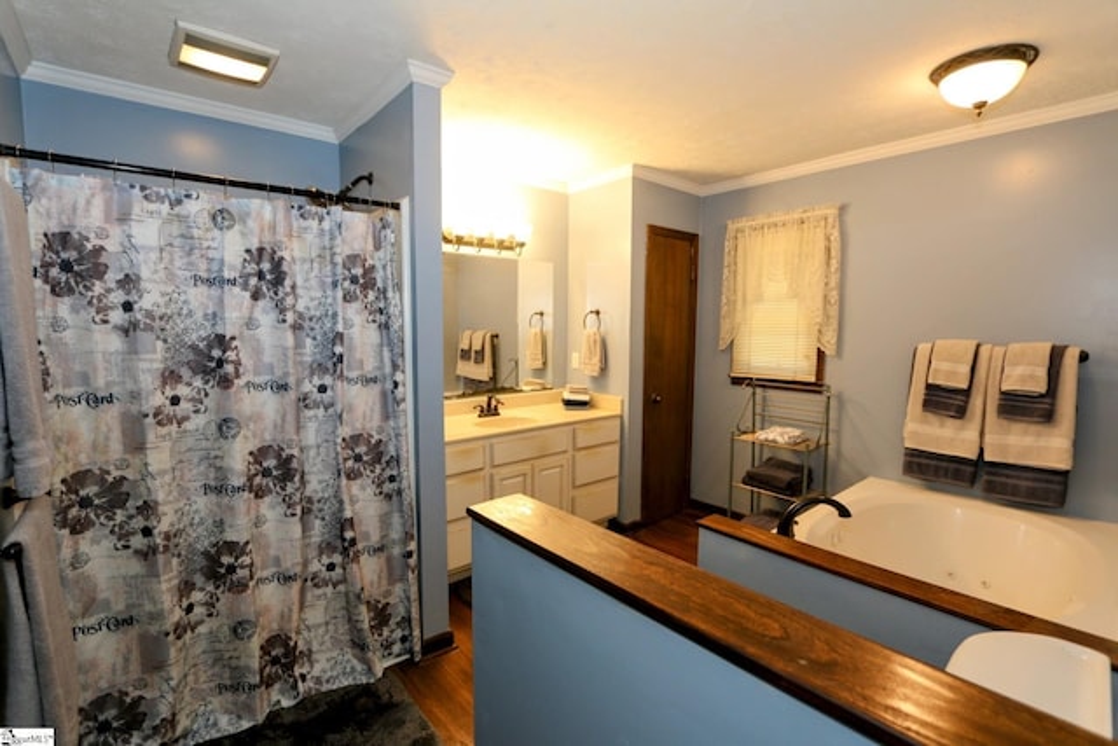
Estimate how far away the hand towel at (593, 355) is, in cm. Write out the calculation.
Opposite edges: (592, 327), (592, 376)
True size ≈ 33.2 cm
Apparent size = 376 - 327 = 49 px
Focal length ≈ 510 px
Distance = focal length × true size / apparent size = 510 × 33.2 / 49 = 345.6 cm
